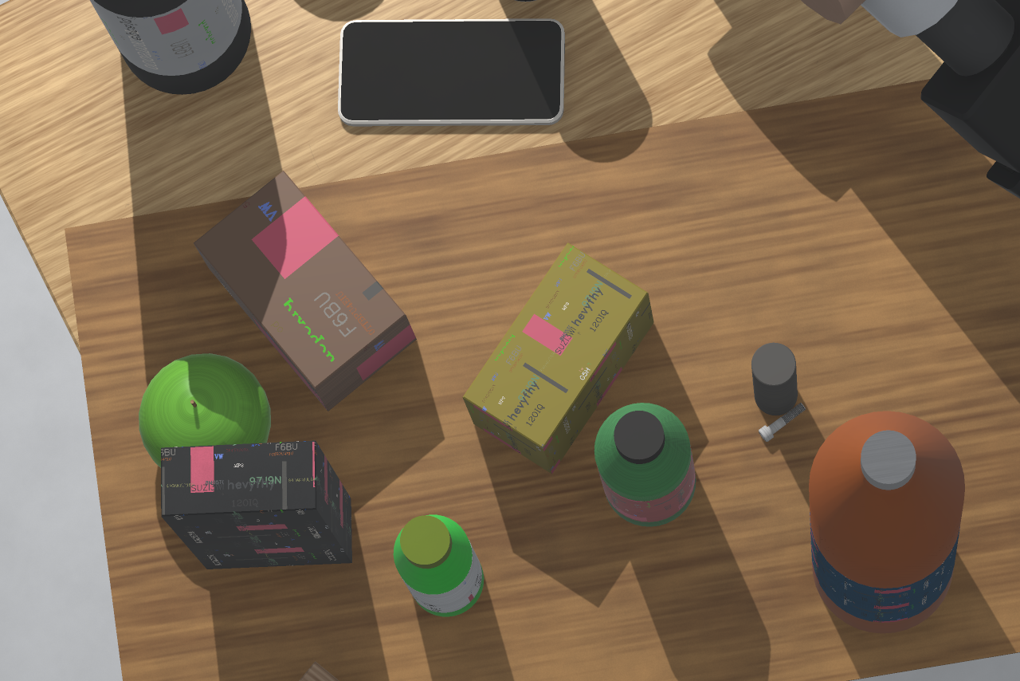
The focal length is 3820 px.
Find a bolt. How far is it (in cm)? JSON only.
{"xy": [780, 423], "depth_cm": 240.2}
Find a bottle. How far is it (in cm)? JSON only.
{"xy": [438, 565], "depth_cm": 229.0}
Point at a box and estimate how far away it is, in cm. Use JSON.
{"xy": [256, 505], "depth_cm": 225.0}
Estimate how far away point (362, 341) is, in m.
2.379
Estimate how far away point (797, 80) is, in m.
2.466
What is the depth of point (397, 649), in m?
2.395
